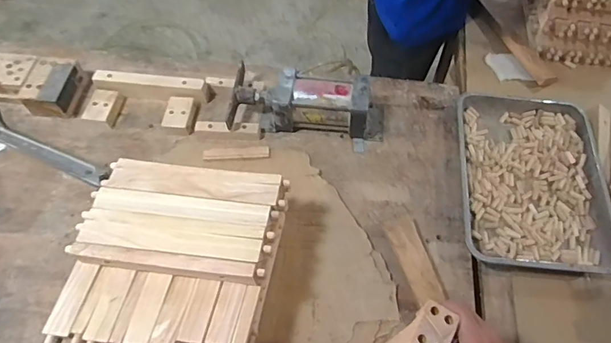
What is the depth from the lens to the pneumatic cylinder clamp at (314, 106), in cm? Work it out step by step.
Edge pixels: (232, 89), (383, 118)
True size parallel to the image plane ≈ 31.7 cm
Apparent size = √((383 - 232)² + (118 - 89)²) = 154 px
Focal length ≈ 430 px
Depth = focal length · true size / apparent size = 430 · 31.7 / 154 = 88.5 cm
